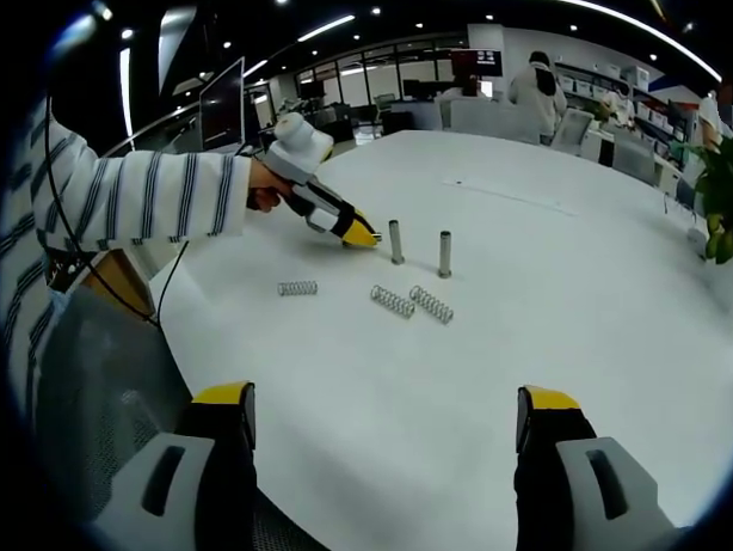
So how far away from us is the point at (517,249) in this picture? 30.3 cm
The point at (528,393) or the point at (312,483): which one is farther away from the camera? the point at (312,483)
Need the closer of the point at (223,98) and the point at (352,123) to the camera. the point at (223,98)
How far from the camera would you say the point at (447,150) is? 71.0 cm
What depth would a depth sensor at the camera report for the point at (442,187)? 48.4 cm
